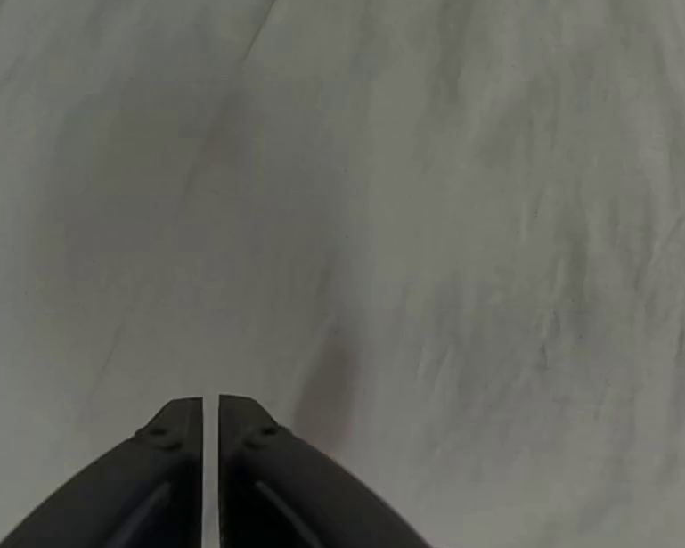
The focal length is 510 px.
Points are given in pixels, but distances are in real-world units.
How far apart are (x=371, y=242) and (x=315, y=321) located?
2.8 cm

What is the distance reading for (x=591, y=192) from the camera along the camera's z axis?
6.09 inches

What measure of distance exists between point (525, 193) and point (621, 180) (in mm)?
37

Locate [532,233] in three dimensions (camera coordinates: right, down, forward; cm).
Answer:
(5.9, -1.1, 15.2)

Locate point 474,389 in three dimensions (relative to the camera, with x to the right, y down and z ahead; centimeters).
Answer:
(3.8, 3.3, 14.2)

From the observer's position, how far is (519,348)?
5.67 inches

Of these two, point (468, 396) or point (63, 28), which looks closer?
point (468, 396)

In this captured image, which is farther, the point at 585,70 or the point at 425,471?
the point at 585,70

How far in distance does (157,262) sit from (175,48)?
85 millimetres

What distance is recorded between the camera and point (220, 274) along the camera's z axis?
0.15 metres

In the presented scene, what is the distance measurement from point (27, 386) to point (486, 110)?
178 millimetres

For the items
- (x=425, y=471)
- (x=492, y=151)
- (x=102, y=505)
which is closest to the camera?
(x=102, y=505)

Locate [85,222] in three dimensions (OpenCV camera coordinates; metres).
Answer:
(-0.086, -0.016, 0.155)

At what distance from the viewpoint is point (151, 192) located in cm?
15.7

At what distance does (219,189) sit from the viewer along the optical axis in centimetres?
15.7

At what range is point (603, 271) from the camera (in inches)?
5.85

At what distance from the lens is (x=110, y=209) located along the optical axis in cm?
15.6

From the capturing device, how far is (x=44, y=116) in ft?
0.54

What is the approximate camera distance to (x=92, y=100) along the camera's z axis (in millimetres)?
166

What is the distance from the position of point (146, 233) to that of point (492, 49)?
0.14 m

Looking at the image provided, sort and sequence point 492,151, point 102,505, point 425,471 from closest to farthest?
point 102,505 → point 425,471 → point 492,151

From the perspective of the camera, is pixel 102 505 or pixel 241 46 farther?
pixel 241 46

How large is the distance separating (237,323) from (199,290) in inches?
0.61
